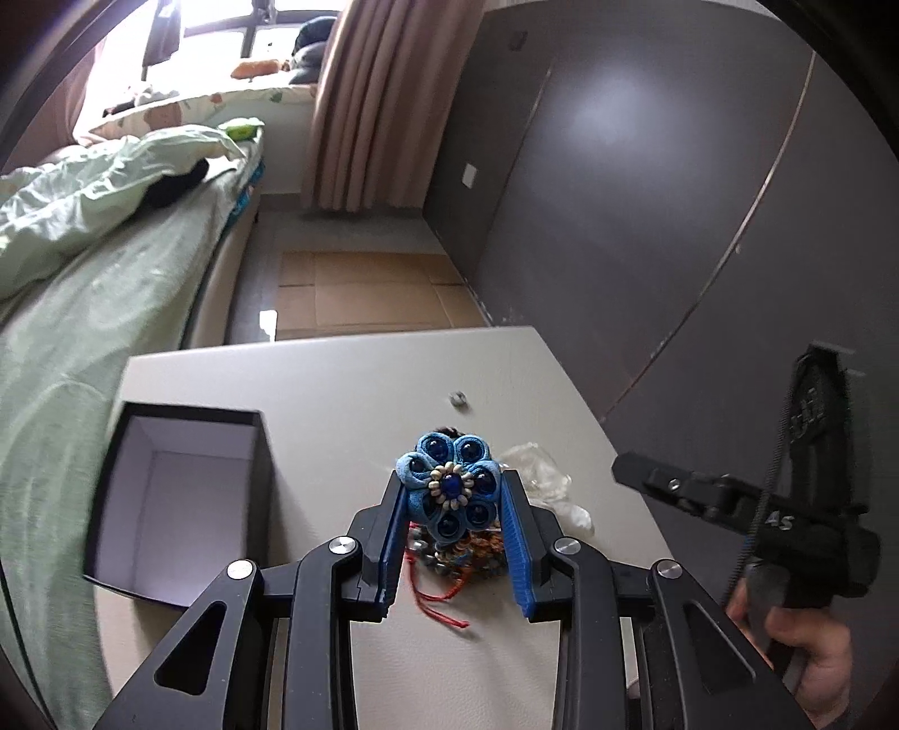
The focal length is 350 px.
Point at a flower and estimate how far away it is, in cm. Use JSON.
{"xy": [450, 485], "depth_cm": 10.8}
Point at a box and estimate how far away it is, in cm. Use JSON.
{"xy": [179, 508], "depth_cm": 16.4}
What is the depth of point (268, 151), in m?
1.101
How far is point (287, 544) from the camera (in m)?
0.181
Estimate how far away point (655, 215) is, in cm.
52.4
